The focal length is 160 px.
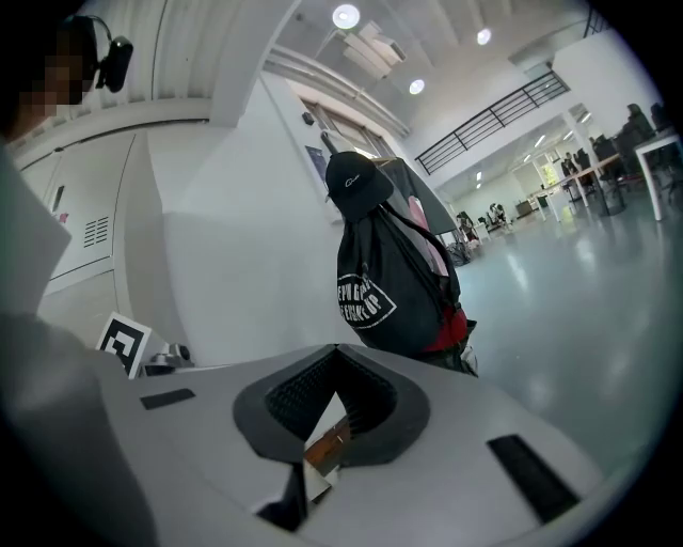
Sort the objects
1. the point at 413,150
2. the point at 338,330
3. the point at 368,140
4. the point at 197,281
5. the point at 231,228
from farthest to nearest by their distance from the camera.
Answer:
the point at 413,150
the point at 368,140
the point at 338,330
the point at 231,228
the point at 197,281

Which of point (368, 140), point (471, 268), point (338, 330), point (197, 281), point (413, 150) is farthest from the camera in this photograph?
point (413, 150)

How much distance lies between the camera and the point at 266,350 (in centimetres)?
67.6

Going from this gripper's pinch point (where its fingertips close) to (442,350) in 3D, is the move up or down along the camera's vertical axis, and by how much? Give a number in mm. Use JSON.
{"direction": "down", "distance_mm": 223}

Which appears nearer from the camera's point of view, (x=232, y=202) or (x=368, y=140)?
(x=232, y=202)

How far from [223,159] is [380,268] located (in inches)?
48.01

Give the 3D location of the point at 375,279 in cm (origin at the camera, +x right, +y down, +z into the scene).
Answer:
(8.0, 2.4, 35.4)

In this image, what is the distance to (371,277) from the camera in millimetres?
357

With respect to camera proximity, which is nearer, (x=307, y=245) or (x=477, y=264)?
(x=307, y=245)

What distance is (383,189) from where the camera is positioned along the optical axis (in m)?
0.412

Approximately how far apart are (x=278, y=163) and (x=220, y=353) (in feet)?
4.243

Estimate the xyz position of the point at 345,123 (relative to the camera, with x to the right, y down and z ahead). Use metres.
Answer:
(0.157, -3.788, 3.355)

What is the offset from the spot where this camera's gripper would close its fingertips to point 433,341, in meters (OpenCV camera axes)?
(0.240, 0.126, 0.238)

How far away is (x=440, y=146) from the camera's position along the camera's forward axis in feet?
12.938

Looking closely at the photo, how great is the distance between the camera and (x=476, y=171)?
3.789 meters

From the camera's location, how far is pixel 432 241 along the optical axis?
1.312 feet

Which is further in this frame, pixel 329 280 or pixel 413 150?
pixel 413 150

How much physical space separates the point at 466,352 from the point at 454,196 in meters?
6.335

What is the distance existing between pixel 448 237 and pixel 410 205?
4.371m

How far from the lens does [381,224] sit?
0.417 metres

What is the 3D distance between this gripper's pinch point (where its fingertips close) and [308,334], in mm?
808

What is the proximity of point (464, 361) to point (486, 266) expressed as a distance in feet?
10.751

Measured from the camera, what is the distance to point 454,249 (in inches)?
135.01

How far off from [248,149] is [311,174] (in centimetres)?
54.8

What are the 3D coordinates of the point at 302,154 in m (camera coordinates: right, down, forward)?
(-0.331, -1.035, 1.262)

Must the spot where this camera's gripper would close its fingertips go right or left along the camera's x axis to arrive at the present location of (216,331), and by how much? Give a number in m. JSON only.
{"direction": "left", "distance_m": 0.527}

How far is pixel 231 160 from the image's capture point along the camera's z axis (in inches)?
33.41
